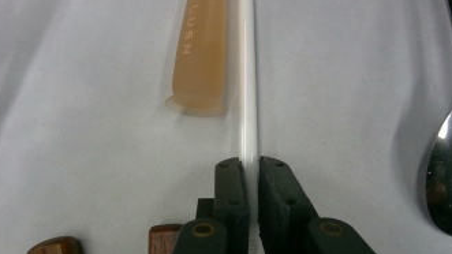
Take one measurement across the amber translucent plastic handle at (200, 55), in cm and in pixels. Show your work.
Real span ≈ 1.9 cm
Opposite edges: (176, 55), (228, 57)
Span in pixels = √((228 − 176)² + (57 − 55)²) = 52 px
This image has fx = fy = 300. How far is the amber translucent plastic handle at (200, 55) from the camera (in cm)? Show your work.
Distance from the camera = focal length × real span / span in pixels = 300 × 1.9 / 52 = 11.0 cm
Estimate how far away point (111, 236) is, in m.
0.111
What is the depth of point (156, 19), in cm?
12.2
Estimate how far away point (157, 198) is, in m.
0.112
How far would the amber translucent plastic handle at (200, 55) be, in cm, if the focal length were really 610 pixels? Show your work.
Distance from the camera = focal length × real span / span in pixels = 610 × 1.9 / 52 = 22.3 cm
